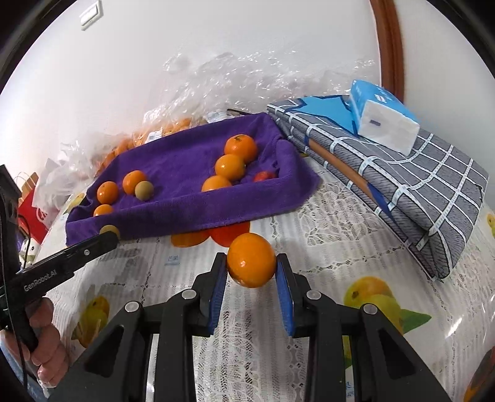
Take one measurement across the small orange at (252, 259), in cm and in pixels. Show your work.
Physical span ~ 2.8 cm
Endpoints: (227, 262), (275, 258)
Apparent span = sqrt((275 - 227)**2 + (262 - 258)**2) = 48 px
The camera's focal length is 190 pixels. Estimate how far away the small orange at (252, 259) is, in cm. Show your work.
Depth = focal length * physical span / apparent span = 190 * 2.8 / 48 = 11.1 cm
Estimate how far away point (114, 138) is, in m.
0.38
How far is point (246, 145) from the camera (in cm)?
22.1
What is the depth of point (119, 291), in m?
0.14
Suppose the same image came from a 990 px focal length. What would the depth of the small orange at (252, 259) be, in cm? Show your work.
Depth = focal length * physical span / apparent span = 990 * 2.8 / 48 = 57.8 cm
